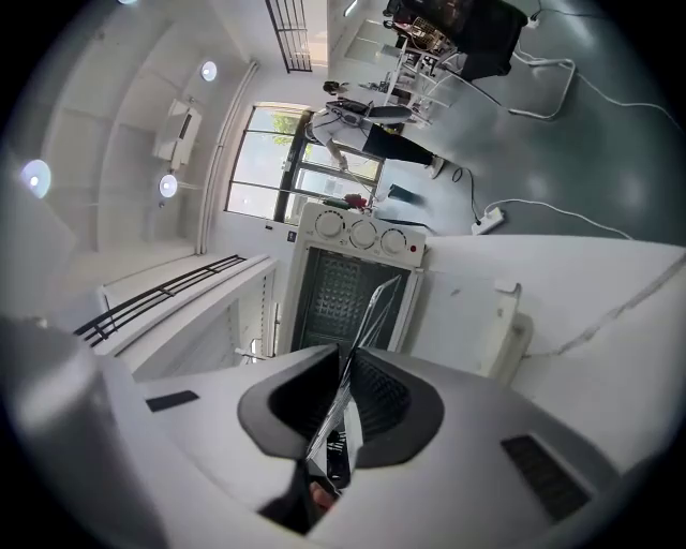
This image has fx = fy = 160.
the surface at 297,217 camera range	13.5 ft
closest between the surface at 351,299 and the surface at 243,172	the surface at 351,299
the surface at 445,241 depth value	0.9 ft
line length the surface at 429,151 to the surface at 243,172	15.1 ft
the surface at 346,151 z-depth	12.3 ft
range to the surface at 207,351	6.8 ft
